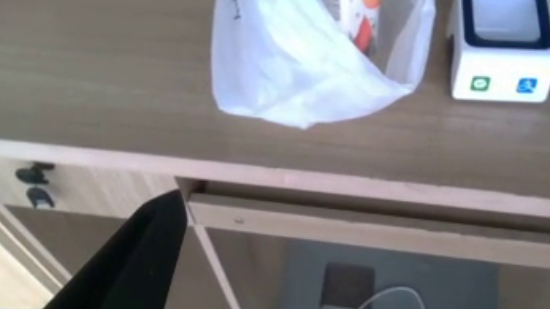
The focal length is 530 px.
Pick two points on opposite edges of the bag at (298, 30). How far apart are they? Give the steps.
Real size ≈ 20.9 cm
Endpoints: (213, 30), (431, 30)
Size in pixels = 431 − 213 = 218 px
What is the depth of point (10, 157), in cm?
54.8
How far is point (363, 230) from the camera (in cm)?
59.2
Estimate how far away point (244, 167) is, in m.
0.492
